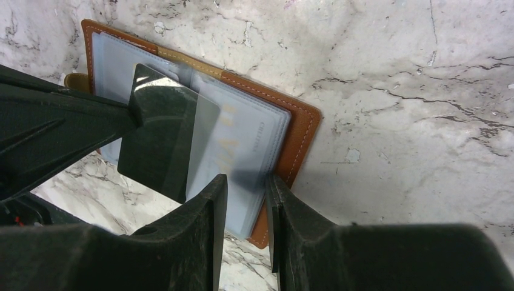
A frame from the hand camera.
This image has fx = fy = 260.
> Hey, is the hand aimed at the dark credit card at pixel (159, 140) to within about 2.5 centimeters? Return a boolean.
False
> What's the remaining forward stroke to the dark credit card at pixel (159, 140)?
About 2.9 centimeters.
